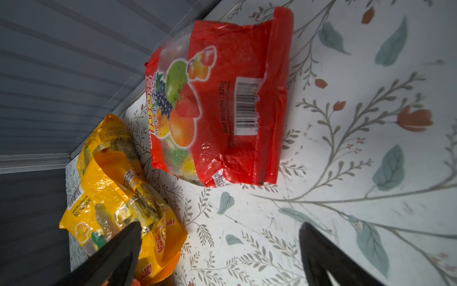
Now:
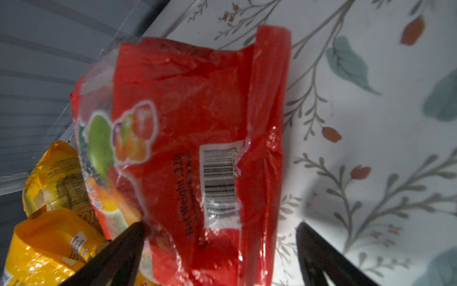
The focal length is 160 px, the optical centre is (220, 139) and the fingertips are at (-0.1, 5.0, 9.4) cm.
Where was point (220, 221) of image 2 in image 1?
[244, 129]
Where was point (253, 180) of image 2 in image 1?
[267, 102]
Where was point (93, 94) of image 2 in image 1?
[172, 51]
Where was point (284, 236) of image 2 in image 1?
[287, 161]
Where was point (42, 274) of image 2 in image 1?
[104, 193]
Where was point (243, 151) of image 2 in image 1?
[262, 82]
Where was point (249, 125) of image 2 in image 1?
[267, 64]
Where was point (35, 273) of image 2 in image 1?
[99, 191]
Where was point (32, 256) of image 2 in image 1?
[101, 176]
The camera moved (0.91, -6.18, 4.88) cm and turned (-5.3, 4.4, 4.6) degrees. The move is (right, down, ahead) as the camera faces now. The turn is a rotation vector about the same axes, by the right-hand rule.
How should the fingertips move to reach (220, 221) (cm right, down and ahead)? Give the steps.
In image 1: (244, 129)
Lens distortion: small
With the camera's turn undone = (244, 129) rotated by (5.3, -4.4, -4.6) degrees = (230, 113)
Disparity in y = 113 - 221 = -108 px
Pixels from centre = 113 - 139 = -26 px
Depth = (focal length * move down - pixels from centre * move ahead) / disparity = (160 * (-6.18) - (-26) * 4.88) / (-108) = (-988.8 - (-126.88)) / (-108) = -861.92 / (-108) = 8.0 cm
Right of the camera ≈ 0.0 cm
Down from the camera ≈ 3.8 cm
From the fingertips = (right, down, depth) - fingertips = (0.0, 3.8, 8.0) - (-0.1, 5.0, 9.4) = (0.1, -1.2, -1.4) cm
Between the fingers? maybe
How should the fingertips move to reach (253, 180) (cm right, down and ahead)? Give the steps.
In image 1: (267, 102)
Lens distortion: small
With the camera's turn undone = (267, 102) rotated by (5.3, -4.4, -4.6) degrees = (251, 84)
Disparity in y = 84 - 180 = -96 px
Pixels from centre = 84 - 139 = -55 px
Depth = (focal length * move down - pixels from centre * move ahead) / disparity = (160 * (-6.18) - (-55) * 4.88) / (-96) = (-988.8 - (-268.4)) / (-96) = -720.4 / (-96) = 7.5 cm
Right of the camera = (x - centre x) * depth / focal length = (253 - 220) * 7.5 / 160 = 1.5 cm
Down from the camera = (y - centre y) * depth / focal length = (180 - 139) * 7.5 / 160 = 1.9 cm
From the fingertips = (right, down, depth) - fingertips = (1.5, 1.9, 7.5) - (-0.1, 5.0, 9.4) = (1.6, -3.1, -1.9) cm
Between the fingers? no
